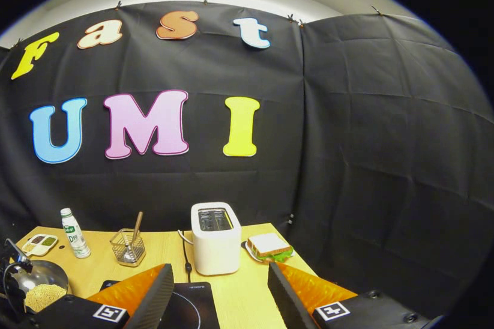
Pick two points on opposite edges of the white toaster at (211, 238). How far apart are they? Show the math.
Physical size ≈ 11.9 cm
Edges: (192, 240), (240, 236)
Size in pixels = √((240 − 192)² + (240 − 236)²) = 48 px
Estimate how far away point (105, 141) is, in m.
0.724
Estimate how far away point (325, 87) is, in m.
0.759
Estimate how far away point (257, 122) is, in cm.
86.1
